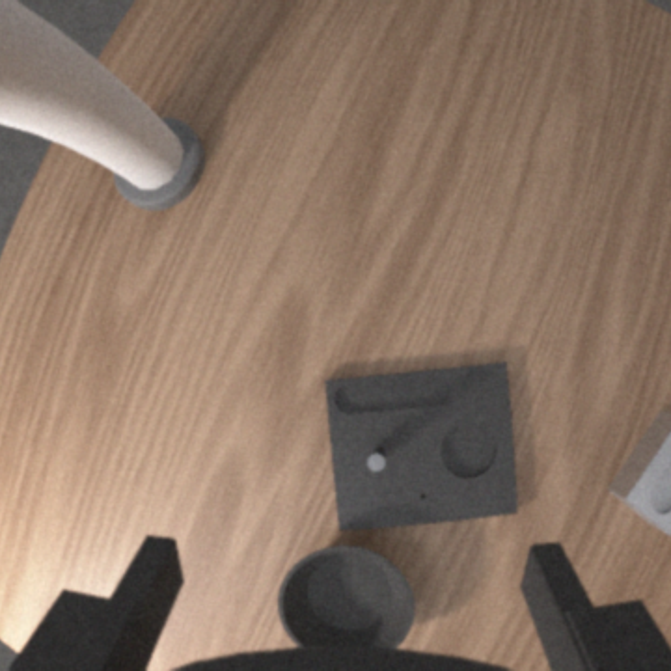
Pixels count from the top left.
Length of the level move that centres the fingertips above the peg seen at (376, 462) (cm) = 1
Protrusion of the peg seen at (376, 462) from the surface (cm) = 4
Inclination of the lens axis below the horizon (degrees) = 82
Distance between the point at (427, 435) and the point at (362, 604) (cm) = 16
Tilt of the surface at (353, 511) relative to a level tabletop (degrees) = 0
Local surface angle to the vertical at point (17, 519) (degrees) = 90
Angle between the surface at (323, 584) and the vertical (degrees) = 90
